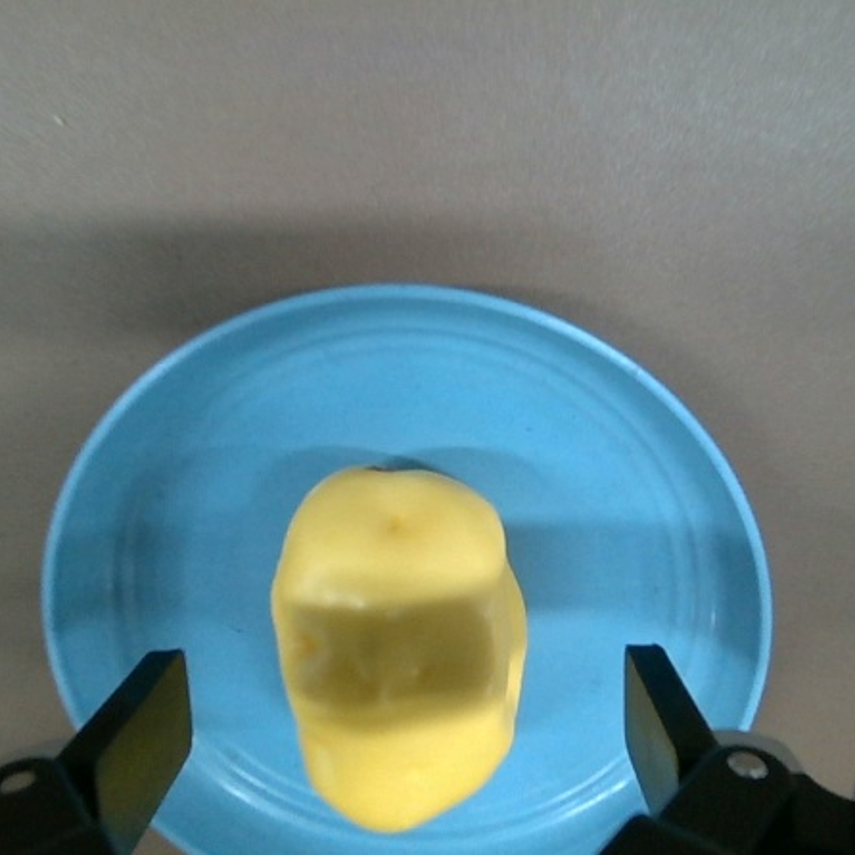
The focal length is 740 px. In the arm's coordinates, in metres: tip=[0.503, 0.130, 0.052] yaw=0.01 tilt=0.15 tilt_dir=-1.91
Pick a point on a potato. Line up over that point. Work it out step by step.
Potato: at (399, 643)
Where the gripper would land: (415, 628)
Gap right in the image ≈ -0.004 m
Gap up in the image ≈ -0.004 m
Image right, in the arm's axes = (cos(yaw), sin(yaw)) = (cos(0.01), sin(0.01)) = (1.000, 0.010)
Image up, in the arm's axes = (-sin(yaw), cos(yaw)) = (-0.010, 1.000)
Move = gap right × image right + gap up × image up = -0.004 × (1.000, 0.010) + (-0.004) × (-0.010, 1.000) = (-0.004, -0.004) m
Target = tip + move = (0.503, 0.130) + (-0.004, -0.004) = (0.499, 0.126) m
Length of the move = √((-0.004)² + (-0.004)²) = 0.006 m
Lined up before moving (within 0.02 m)? 0.006 < 0.02, so yes
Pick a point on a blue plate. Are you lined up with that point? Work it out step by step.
Blue plate: at (604, 455)
Where the gripper would land: (415, 628)
Gap right in the image ≈ 0.051 m
Gap up in the image ≈ 0.029 m
Image right, in the arm's axes = (cos(yaw), sin(yaw)) = (cos(0.01), sin(0.01)) = (1.000, 0.010)
Image up, in the arm's axes = (-sin(yaw), cos(yaw)) = (-0.010, 1.000)
Move = gap right × image right + gap up × image up = 0.051 × (1.000, 0.010) + 0.029 × (-0.010, 1.000) = (0.051, 0.030) m
Target = tip + move = (0.503, 0.130) + (0.051, 0.030) = (0.554, 0.160) m
Length of the move = √(0.051² + 0.030²) = 0.059 m
Lined up (within 0.02 m)? 0.059 ≥ 0.02, so no
